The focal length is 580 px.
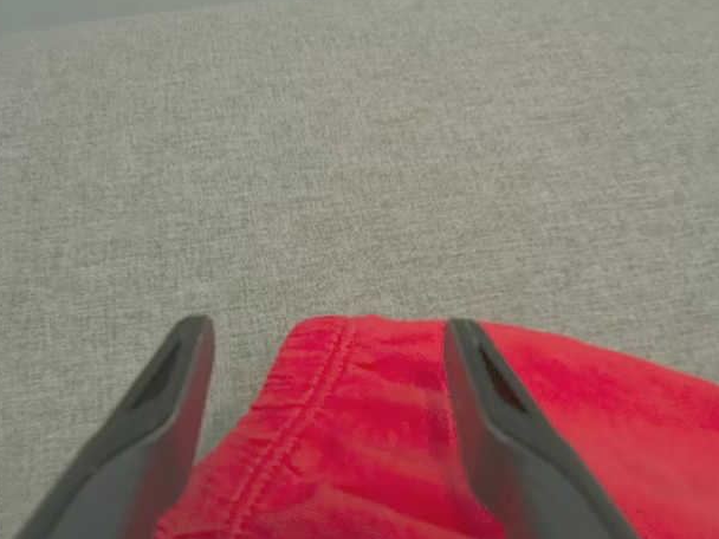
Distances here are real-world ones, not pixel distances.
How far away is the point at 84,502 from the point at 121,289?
0.11 metres

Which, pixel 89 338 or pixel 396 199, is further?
pixel 396 199

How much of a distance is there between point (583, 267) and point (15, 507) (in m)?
0.17

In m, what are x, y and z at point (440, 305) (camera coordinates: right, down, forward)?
(0.023, 0.010, 0.167)

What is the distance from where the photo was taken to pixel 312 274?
0.17m

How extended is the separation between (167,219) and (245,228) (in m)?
0.03

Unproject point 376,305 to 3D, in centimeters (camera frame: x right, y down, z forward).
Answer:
(0.5, 1.0, 16.6)

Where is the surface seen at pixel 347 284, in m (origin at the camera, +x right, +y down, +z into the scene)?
(-0.004, 0.004, 0.169)

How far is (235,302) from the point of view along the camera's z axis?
0.535 feet

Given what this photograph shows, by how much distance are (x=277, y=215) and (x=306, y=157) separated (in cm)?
2.6

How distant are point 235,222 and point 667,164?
14.3 cm

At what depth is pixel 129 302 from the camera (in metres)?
0.16

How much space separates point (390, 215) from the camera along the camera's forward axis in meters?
0.18

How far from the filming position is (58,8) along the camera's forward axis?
0.49 m

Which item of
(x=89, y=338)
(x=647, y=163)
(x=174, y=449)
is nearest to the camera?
(x=174, y=449)

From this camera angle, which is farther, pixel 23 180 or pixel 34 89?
pixel 34 89

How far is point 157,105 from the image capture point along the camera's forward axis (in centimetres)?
20.5

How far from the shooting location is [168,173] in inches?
7.36

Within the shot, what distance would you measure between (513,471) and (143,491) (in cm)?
4.8

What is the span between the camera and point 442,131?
204 mm

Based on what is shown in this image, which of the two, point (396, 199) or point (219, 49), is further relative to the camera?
point (219, 49)

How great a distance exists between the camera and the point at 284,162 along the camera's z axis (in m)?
0.19

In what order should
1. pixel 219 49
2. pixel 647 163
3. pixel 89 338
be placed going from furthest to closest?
pixel 219 49 > pixel 647 163 > pixel 89 338
